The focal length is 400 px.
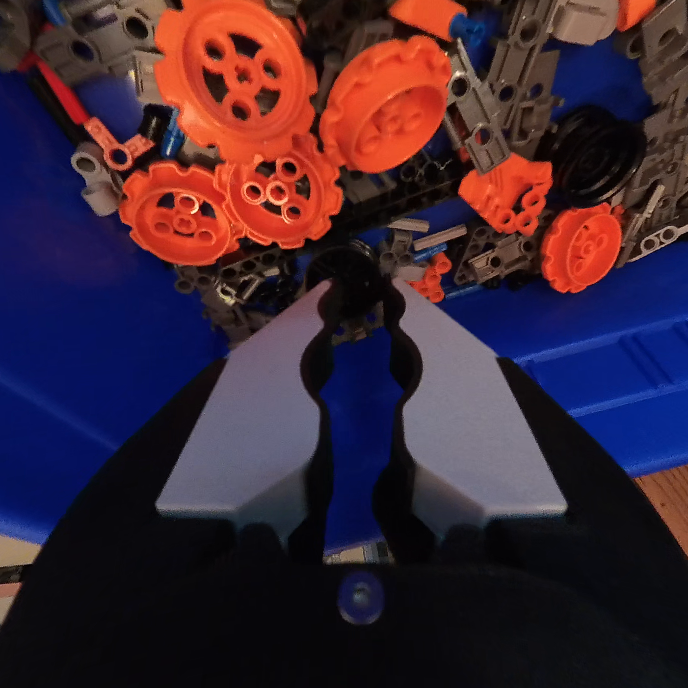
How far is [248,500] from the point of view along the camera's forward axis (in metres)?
0.066

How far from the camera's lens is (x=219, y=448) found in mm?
75

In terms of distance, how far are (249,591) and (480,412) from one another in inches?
2.01

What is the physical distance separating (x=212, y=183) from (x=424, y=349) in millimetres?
89

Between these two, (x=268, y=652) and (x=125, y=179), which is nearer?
(x=268, y=652)

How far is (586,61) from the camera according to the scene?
0.121m

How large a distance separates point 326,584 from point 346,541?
99 mm

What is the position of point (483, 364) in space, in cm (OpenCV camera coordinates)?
(3.3, 0.5, 9.1)

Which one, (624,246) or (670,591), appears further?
(624,246)

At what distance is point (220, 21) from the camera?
91 mm

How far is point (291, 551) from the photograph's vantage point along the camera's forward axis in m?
0.139

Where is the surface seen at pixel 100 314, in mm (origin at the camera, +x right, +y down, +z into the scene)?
(-71, -9, 121)

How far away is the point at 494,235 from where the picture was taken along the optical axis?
0.540 ft

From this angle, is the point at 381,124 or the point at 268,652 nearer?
the point at 268,652

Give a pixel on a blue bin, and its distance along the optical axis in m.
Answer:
(20, 309), 0.096 m

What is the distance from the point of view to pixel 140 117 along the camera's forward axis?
12.0cm

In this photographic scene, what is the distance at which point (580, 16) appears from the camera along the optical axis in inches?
4.14

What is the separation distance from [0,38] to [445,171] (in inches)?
4.88

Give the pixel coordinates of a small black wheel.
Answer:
(341, 261)
